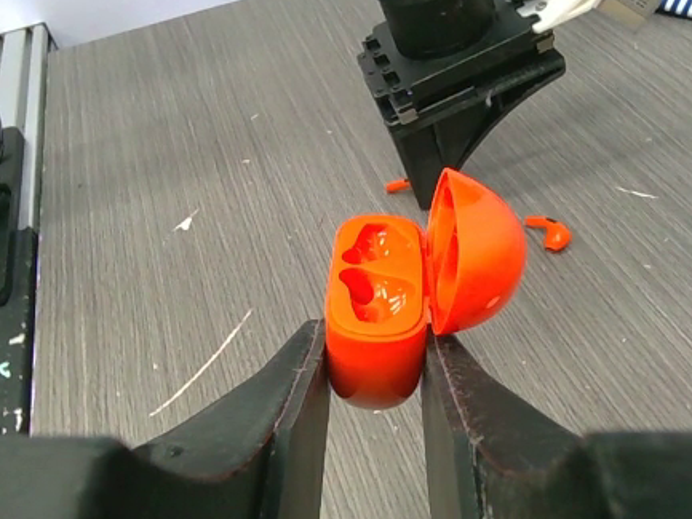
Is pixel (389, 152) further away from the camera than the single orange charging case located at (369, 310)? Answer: yes
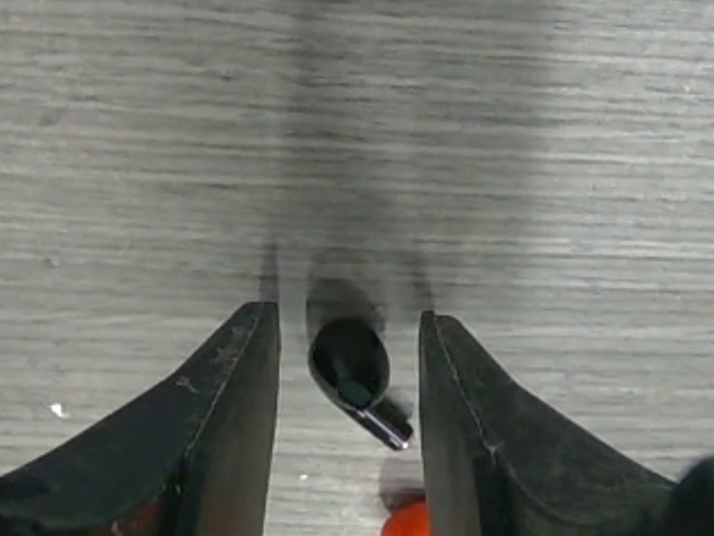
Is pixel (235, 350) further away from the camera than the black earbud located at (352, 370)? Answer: no
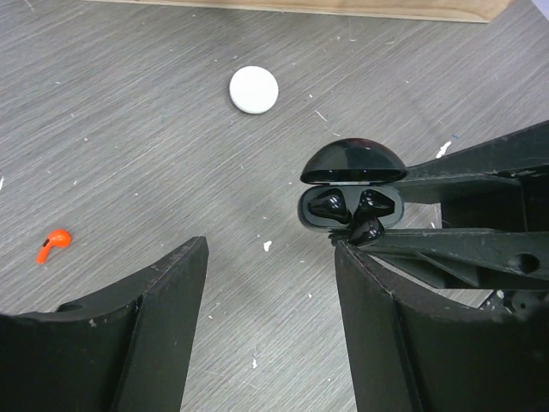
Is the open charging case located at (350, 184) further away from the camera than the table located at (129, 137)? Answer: no
